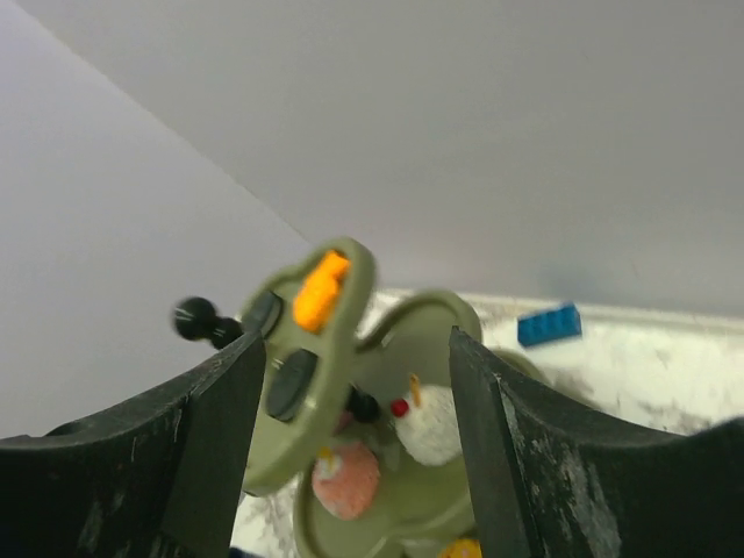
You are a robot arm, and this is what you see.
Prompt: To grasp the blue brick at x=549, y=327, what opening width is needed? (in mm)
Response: In reality, the blue brick at x=549, y=327 is 35 millimeters wide.

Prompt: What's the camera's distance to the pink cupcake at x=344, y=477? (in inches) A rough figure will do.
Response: Measured from the camera, the pink cupcake at x=344, y=477 is 14 inches away.

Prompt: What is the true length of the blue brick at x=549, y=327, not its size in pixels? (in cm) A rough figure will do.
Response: The overall length of the blue brick at x=549, y=327 works out to 7 centimeters.

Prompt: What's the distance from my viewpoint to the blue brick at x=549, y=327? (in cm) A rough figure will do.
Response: From where the picture was taken, the blue brick at x=549, y=327 is about 48 centimeters away.

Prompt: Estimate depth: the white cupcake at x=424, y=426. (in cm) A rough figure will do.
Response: From where the picture was taken, the white cupcake at x=424, y=426 is about 31 centimeters away.

